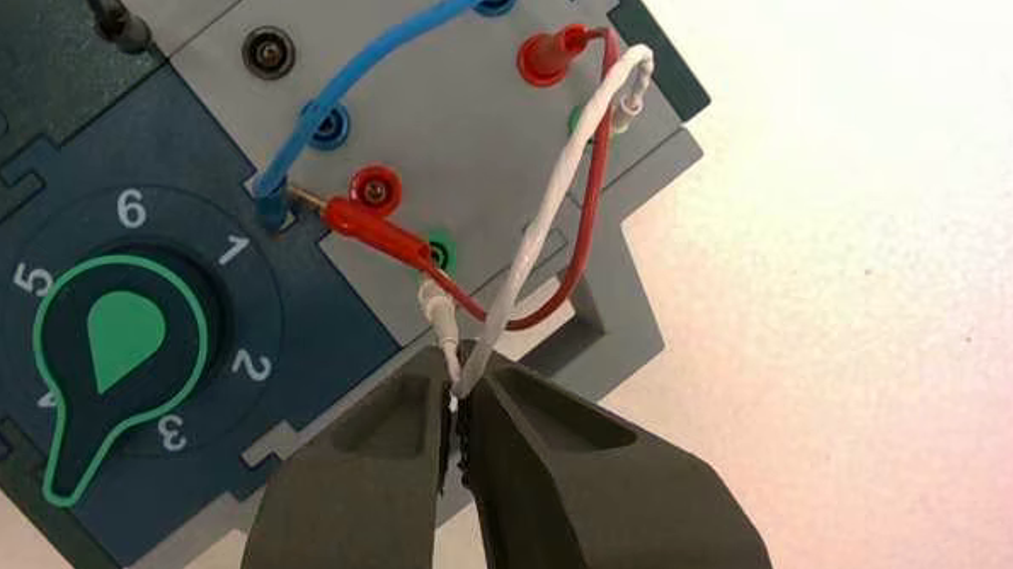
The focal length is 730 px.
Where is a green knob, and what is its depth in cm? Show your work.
Location: (111, 363)
Opposite edges: (46, 383), (203, 372)
Size in pixels = sqrt((203 - 46)^2 + (383 - 372)^2) = 157 px
Real size ≈ 3.8 cm
Depth = focal length * real size / size in pixels = 730 * 3.8 / 157 = 17.7 cm
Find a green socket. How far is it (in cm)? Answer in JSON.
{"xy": [441, 247], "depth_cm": 19.9}
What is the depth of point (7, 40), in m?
0.187
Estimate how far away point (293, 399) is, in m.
0.200
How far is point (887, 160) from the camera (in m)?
0.294
